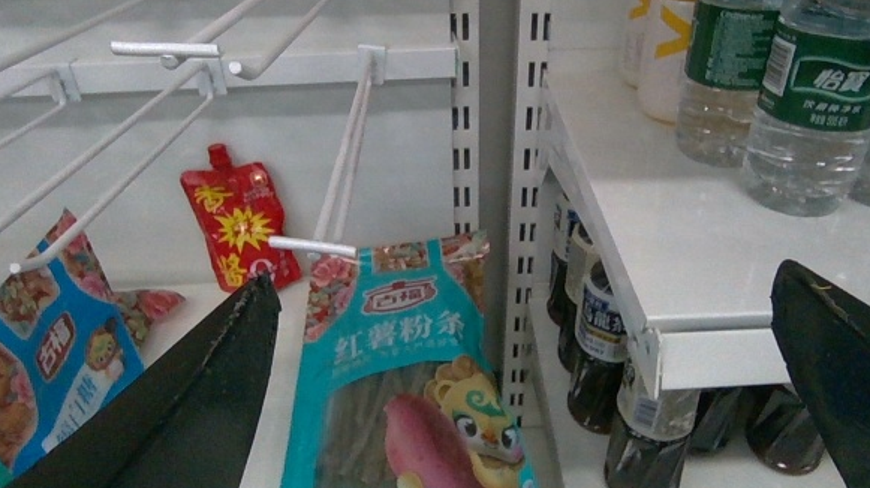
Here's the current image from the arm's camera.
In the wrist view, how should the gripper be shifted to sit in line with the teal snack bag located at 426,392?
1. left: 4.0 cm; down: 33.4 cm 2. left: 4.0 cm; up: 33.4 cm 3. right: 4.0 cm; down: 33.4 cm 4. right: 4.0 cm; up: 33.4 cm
1. left: 4.0 cm; down: 33.4 cm
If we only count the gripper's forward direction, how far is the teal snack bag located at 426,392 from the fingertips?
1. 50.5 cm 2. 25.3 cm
2. 25.3 cm
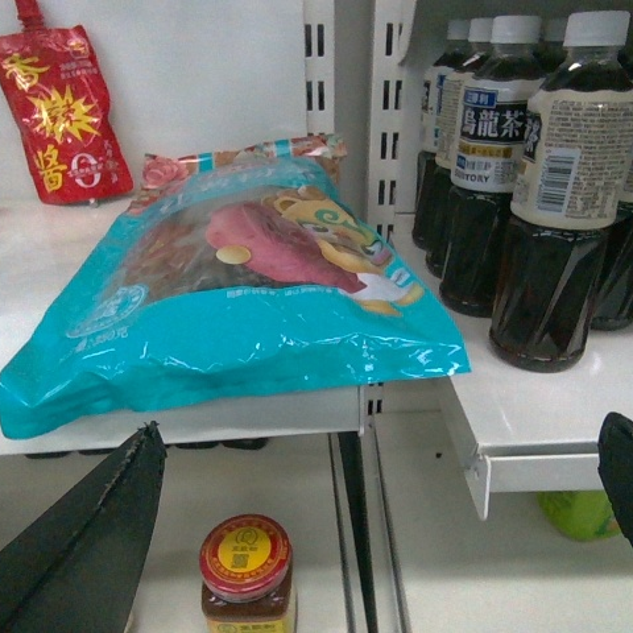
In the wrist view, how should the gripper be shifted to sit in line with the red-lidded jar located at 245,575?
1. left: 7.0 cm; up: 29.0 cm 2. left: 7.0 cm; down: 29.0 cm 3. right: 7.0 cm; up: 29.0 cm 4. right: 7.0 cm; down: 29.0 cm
2. left: 7.0 cm; down: 29.0 cm
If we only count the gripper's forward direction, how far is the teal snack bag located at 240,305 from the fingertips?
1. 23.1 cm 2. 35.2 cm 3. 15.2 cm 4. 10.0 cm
3. 15.2 cm
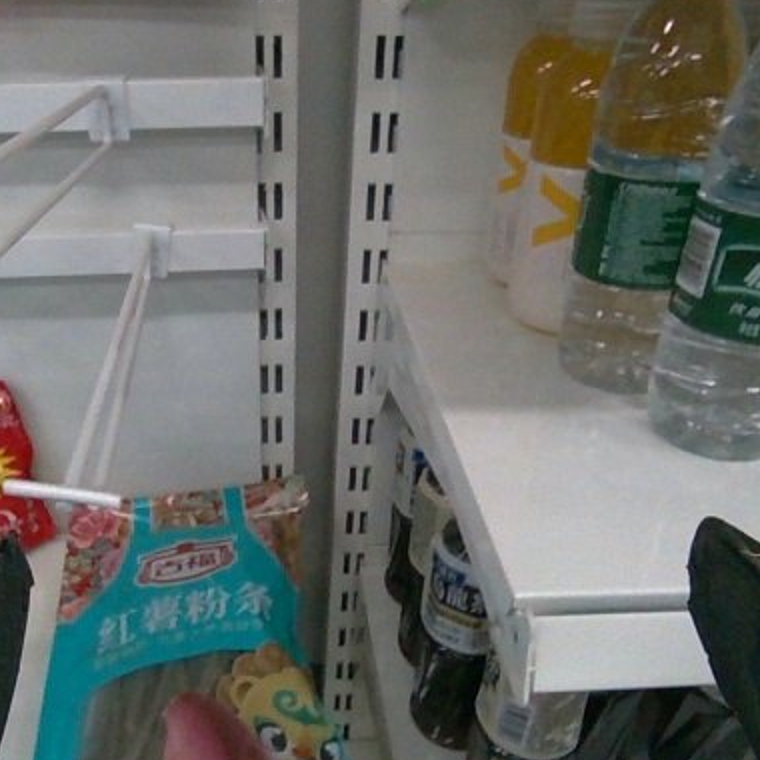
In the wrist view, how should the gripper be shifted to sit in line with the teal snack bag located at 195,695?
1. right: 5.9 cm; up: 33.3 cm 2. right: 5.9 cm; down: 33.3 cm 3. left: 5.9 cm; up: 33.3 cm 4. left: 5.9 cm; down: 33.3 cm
4. left: 5.9 cm; down: 33.3 cm
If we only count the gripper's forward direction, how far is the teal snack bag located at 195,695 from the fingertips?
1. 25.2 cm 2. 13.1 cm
1. 25.2 cm
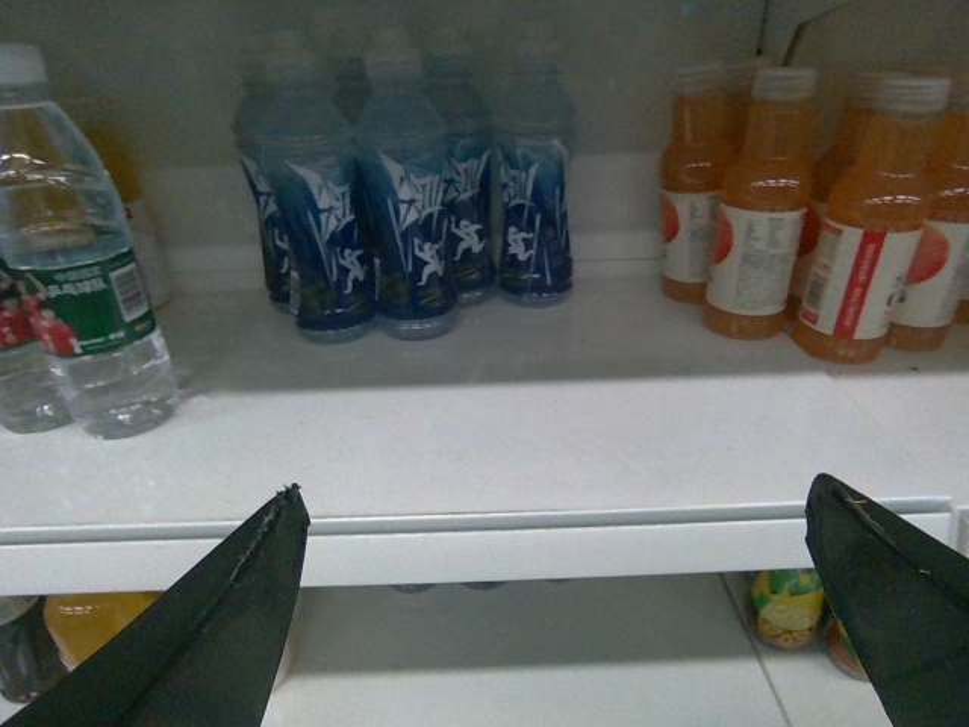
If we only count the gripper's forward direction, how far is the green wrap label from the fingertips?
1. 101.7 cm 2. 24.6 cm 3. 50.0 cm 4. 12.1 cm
2. 24.6 cm
